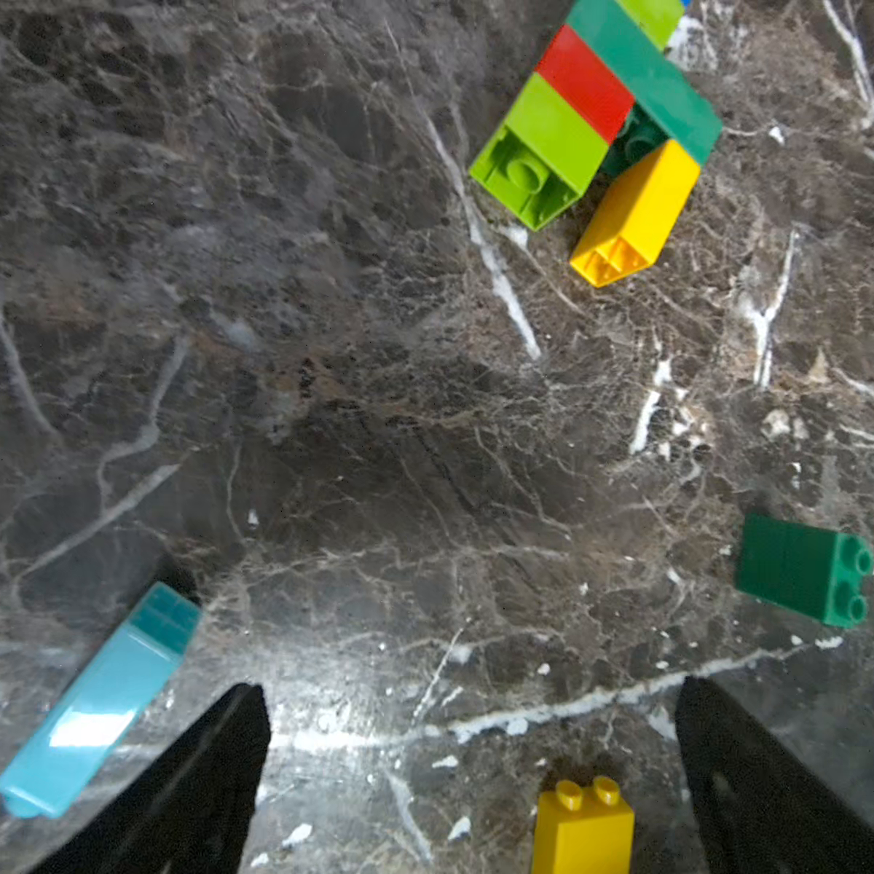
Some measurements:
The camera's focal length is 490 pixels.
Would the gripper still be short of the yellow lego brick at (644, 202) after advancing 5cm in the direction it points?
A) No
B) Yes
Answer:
B
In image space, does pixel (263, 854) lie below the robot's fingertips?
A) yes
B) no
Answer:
A
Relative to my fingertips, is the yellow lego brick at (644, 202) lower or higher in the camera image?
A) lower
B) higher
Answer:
B
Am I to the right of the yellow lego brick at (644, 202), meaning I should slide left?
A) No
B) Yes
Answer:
A
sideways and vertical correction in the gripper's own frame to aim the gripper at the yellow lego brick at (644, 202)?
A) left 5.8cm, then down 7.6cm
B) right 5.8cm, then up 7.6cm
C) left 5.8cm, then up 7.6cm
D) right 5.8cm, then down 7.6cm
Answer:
B
